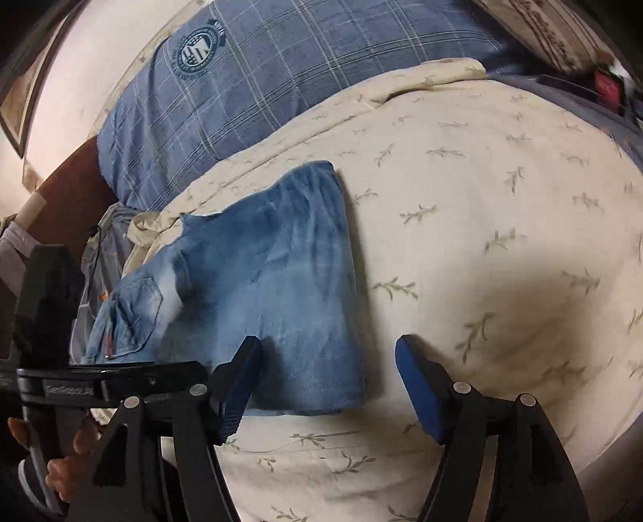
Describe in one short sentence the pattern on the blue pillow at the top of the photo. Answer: It has a plaid pattern of thin, lighter and darker crossing lines.
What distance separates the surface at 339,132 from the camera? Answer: 26.2 cm.
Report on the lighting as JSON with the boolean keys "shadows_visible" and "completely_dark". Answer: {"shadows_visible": true, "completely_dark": false}
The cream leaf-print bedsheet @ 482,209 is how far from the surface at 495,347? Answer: 7.8 cm.
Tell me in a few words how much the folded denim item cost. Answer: Can't tell from the photo.
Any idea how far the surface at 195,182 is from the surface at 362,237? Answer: 48.3 cm.
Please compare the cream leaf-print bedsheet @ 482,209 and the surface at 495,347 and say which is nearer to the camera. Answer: The surface at 495,347.
